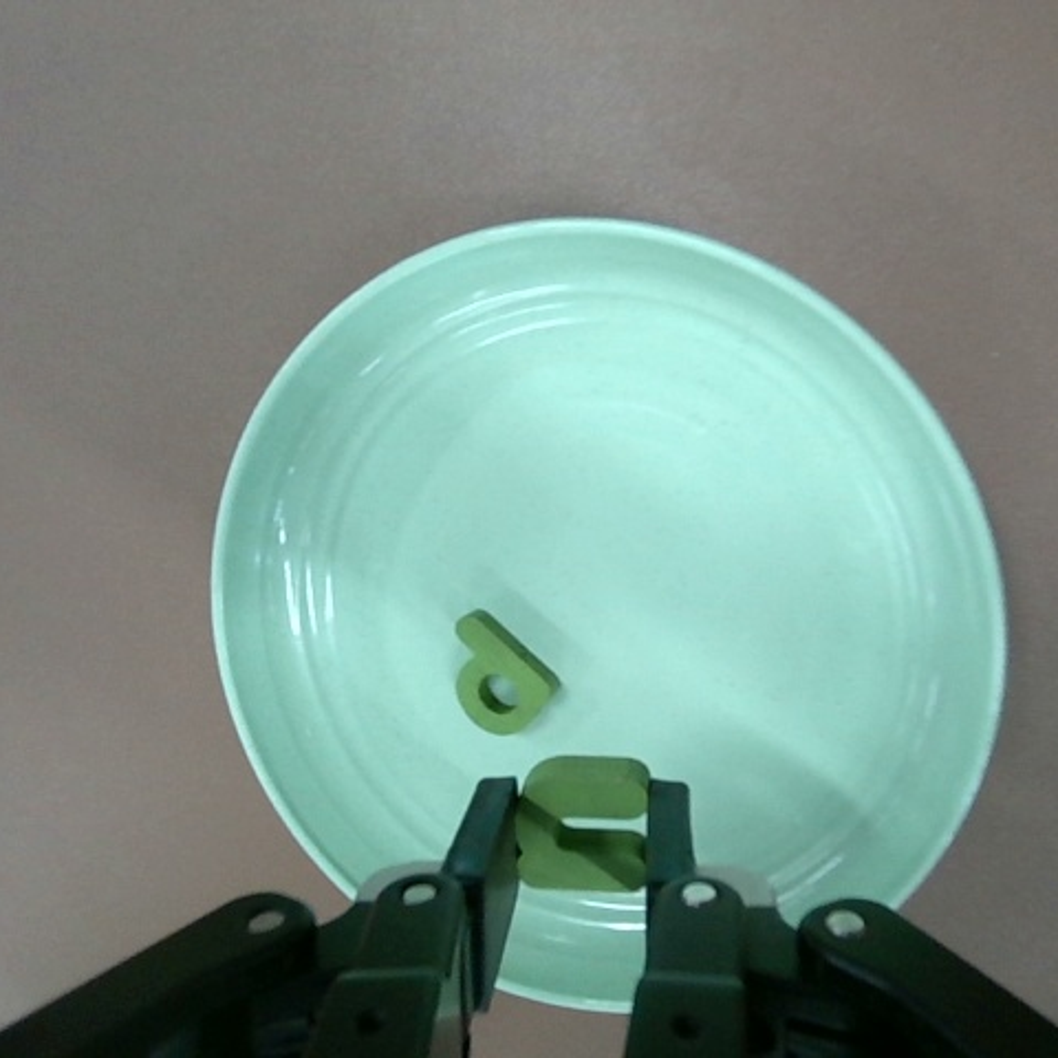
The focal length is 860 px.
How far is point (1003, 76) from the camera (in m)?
0.193
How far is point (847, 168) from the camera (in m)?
0.203
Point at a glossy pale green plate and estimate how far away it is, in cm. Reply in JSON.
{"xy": [605, 435], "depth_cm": 22.1}
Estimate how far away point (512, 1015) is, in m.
0.265
